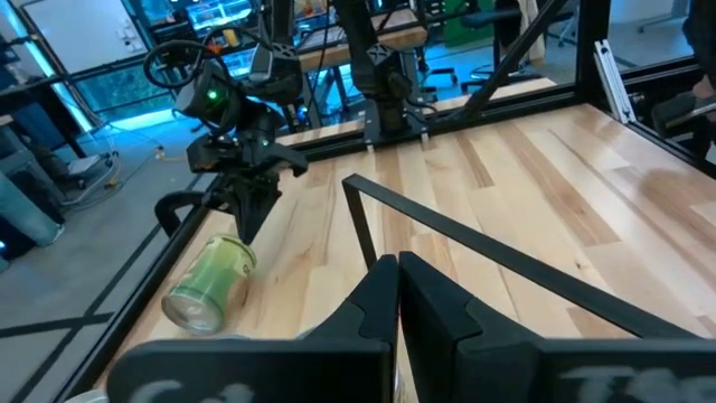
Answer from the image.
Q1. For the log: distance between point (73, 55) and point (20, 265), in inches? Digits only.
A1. 123.0

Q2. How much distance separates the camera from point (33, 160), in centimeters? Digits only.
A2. 312.0

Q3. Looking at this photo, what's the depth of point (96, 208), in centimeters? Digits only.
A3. 315.0

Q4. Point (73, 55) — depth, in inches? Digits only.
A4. 173.8

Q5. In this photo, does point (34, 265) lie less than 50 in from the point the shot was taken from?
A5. Nope

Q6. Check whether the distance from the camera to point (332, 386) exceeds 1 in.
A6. Yep

